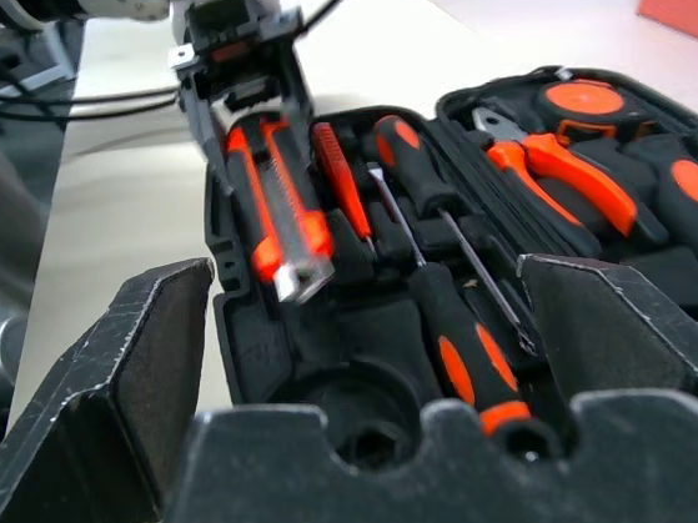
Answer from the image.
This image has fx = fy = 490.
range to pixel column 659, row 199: 24.6 centimeters.
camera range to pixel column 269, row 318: 20.7 centimeters.
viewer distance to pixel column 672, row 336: 6.3 centimeters.
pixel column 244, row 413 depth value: 4.9 centimeters.
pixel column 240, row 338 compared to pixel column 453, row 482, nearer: Pixel column 453, row 482.
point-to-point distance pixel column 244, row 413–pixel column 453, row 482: 2.1 centimeters.
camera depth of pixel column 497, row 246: 23.3 centimeters.
